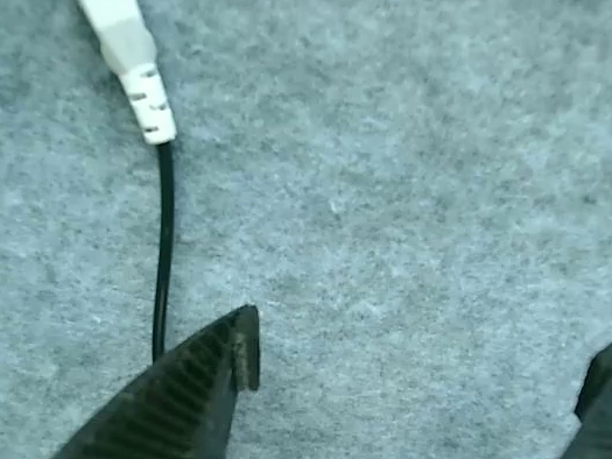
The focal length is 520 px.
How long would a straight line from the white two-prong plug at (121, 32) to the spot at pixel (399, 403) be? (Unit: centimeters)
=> ~11.7 cm
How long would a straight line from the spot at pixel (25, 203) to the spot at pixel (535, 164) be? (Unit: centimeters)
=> ~12.3 cm
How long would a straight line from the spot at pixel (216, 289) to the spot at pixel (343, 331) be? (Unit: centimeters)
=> ~3.5 cm
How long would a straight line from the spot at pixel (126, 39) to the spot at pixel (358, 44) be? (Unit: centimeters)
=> ~4.9 cm
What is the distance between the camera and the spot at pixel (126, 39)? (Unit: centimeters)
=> ~10.5 cm
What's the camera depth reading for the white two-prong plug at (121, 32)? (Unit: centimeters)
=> ~10.5 cm
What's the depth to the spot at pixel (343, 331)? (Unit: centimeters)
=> ~14.0 cm
